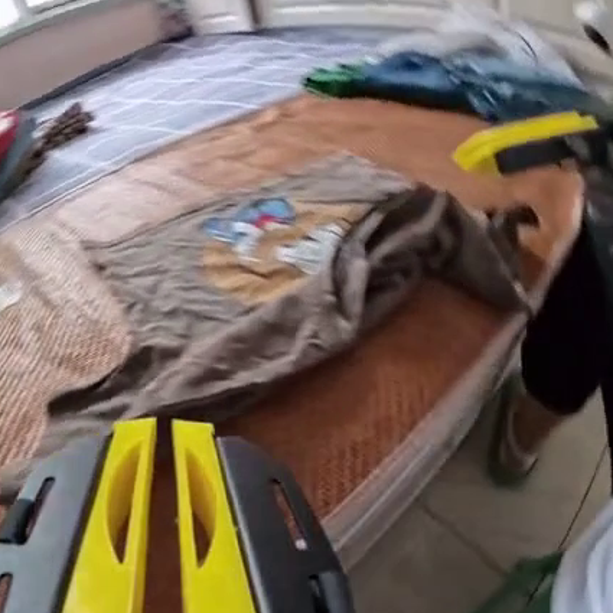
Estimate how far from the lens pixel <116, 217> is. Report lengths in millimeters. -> Roughly 697 millimeters.
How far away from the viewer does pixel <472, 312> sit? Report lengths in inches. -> Its depth is about 18.6 inches.
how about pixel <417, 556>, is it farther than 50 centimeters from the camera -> Yes
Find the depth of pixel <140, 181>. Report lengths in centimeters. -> 82.3 centimeters from the camera.
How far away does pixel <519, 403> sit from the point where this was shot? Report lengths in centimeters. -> That's 100.2 centimeters.
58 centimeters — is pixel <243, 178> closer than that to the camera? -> No
